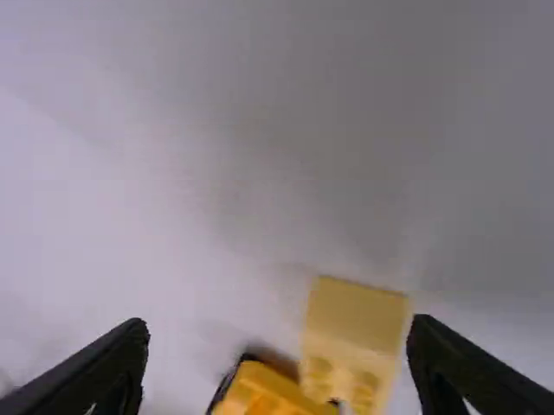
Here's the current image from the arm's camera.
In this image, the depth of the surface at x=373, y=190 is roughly 3.5 in.
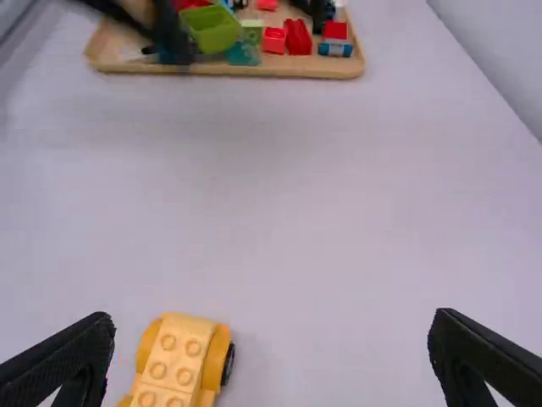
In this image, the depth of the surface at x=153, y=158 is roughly 13.5 in.
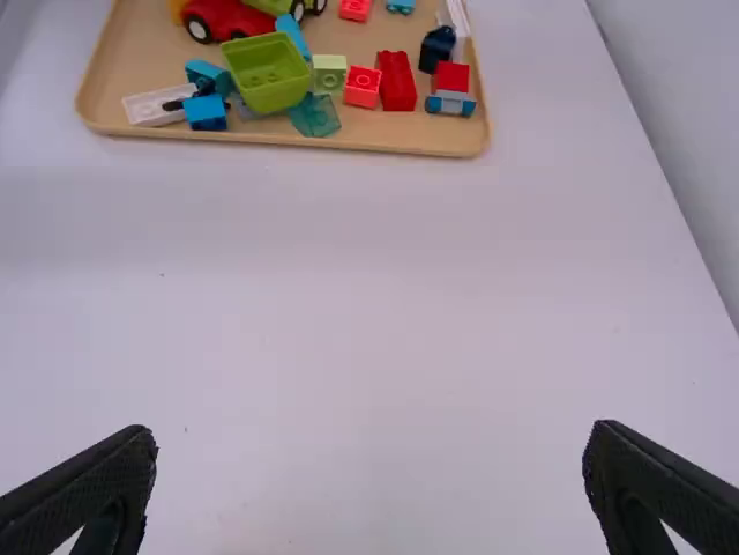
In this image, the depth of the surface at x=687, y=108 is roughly 18.1 in.
